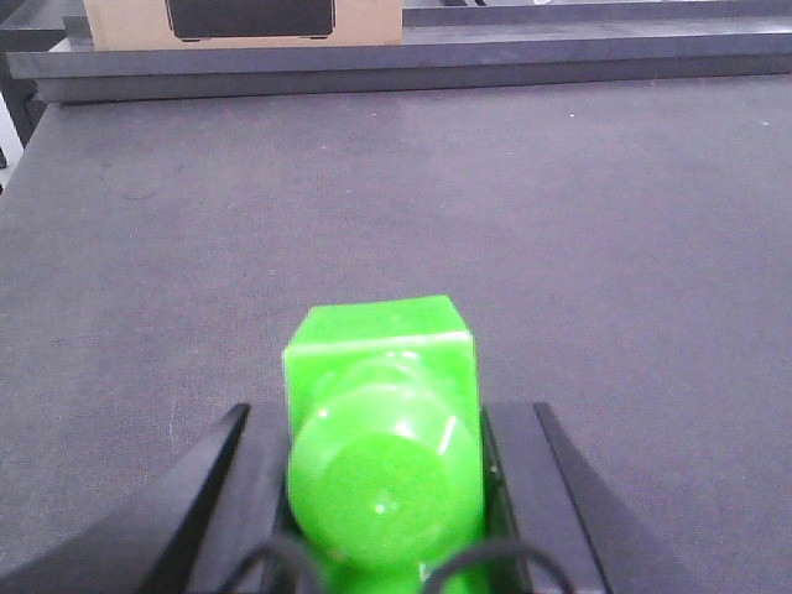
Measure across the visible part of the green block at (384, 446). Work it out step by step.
Actual size ~ 3.0 cm
Endpoints: (291, 450), (481, 442)
Size in pixels = sqrt((481 - 291)**2 + (450 - 442)**2) = 190 px
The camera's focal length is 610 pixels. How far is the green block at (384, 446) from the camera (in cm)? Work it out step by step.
Distance = focal length * actual size / size in pixels = 610 * 3.0 / 190 = 9.6 cm
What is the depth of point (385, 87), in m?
1.005
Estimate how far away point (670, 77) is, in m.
1.085
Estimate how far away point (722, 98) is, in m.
1.042
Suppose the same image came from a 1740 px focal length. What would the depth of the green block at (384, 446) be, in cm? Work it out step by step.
Distance = focal length * actual size / size in pixels = 1740 * 3.0 / 190 = 27.5 cm
